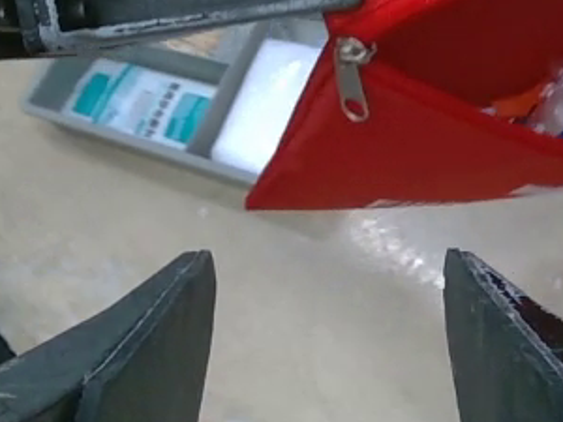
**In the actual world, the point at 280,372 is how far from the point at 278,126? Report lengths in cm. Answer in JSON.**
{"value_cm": 14.3}

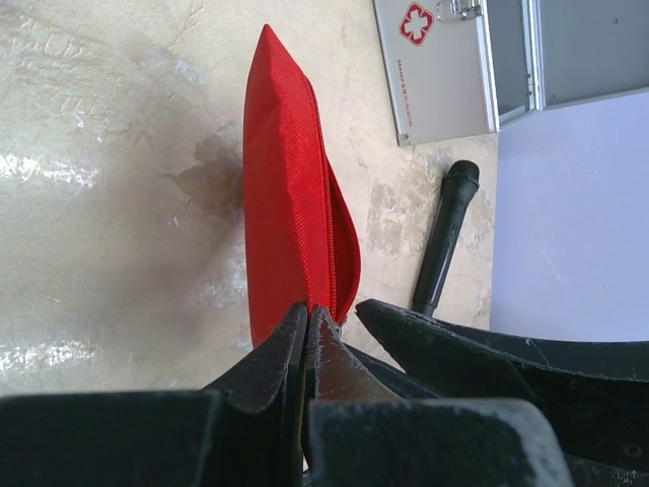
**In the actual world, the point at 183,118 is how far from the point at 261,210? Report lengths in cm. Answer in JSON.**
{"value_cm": 14.5}

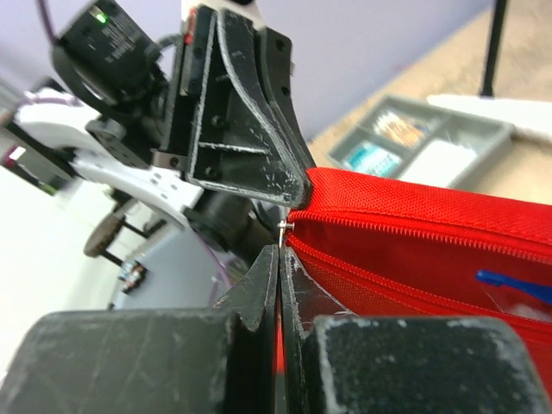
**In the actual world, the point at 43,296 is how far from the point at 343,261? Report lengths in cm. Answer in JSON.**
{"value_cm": 255.4}

